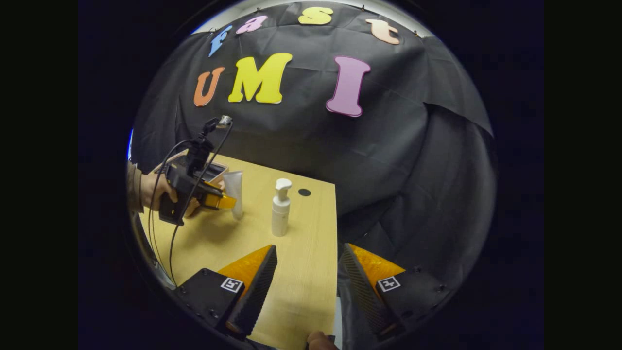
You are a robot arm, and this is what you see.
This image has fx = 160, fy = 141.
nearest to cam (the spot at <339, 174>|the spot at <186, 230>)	spot at <186, 230>
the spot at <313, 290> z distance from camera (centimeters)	32.8
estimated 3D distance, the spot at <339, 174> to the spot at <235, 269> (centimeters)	76.0
